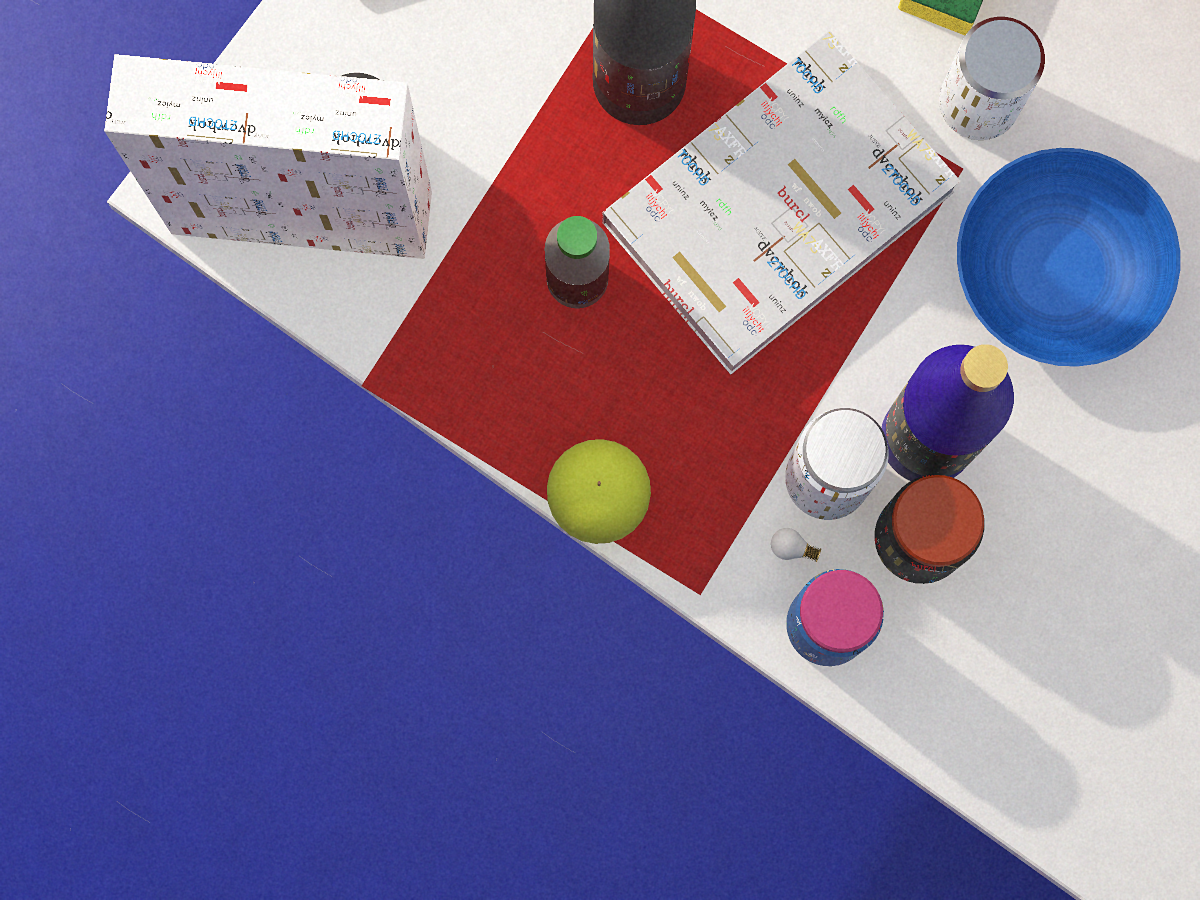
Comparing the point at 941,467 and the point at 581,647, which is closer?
the point at 941,467

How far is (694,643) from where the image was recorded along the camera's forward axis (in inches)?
112.26

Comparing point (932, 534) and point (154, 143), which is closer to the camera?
point (154, 143)

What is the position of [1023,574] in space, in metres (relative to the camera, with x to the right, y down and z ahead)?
(0.334, 0.098, 2.056)

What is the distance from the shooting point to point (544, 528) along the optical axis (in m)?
2.870

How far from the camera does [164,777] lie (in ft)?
9.267

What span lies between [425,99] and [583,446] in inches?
12.83

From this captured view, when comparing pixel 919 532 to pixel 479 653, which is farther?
pixel 479 653

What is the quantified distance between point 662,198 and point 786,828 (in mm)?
982

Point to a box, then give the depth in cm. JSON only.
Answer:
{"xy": [273, 155], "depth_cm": 182.0}

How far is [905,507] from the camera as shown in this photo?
1.952 meters

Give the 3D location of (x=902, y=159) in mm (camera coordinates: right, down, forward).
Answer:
(240, -230, 2071)

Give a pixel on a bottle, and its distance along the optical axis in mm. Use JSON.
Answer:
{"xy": [949, 411], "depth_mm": 1851}

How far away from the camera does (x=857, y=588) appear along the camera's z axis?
193.7 centimetres

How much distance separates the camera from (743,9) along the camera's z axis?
2.128m

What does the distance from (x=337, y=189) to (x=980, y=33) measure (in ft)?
1.671

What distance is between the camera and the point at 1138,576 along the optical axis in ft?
6.748

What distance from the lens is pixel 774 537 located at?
2.041m

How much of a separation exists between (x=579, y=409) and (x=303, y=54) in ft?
1.209
